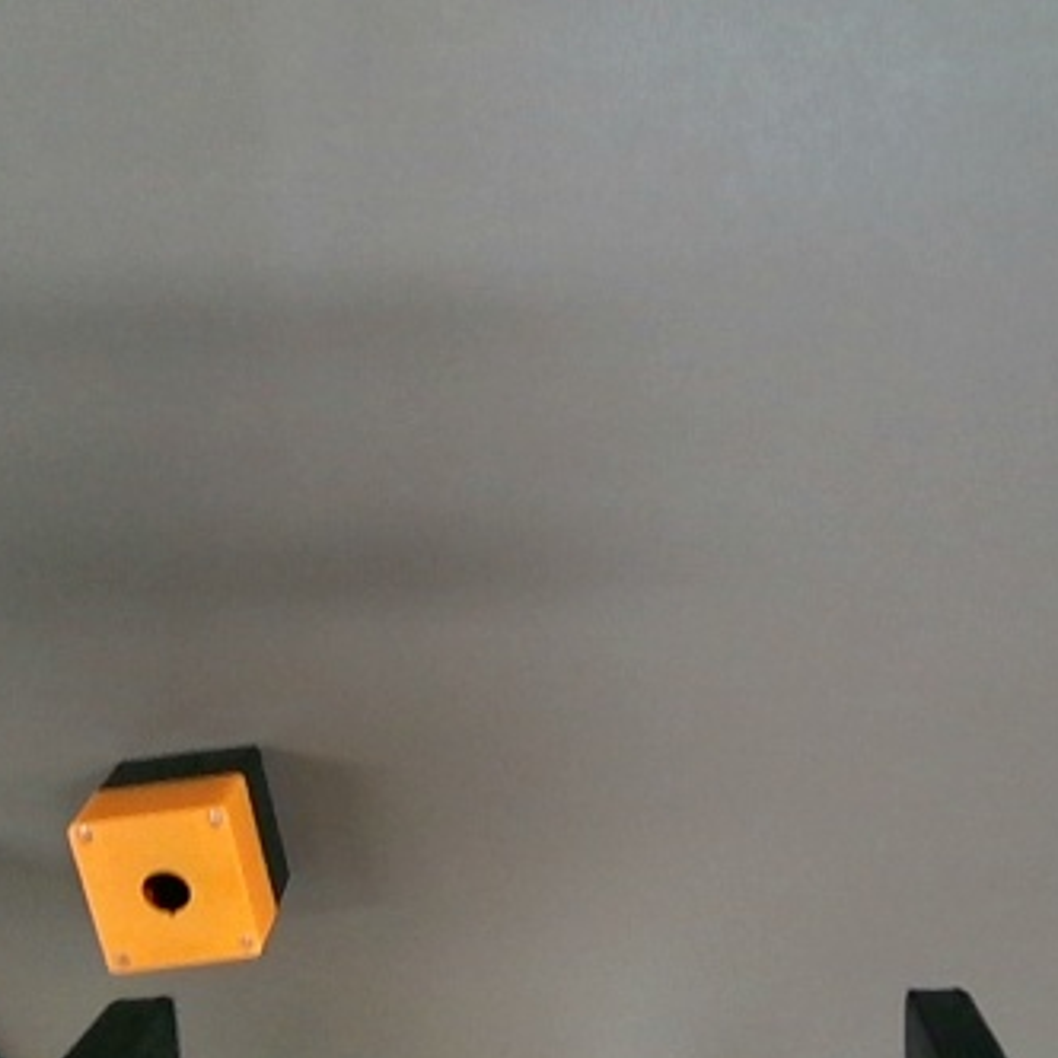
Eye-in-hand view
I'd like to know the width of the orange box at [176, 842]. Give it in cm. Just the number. 9.0
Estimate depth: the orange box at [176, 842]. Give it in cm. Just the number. 54.2
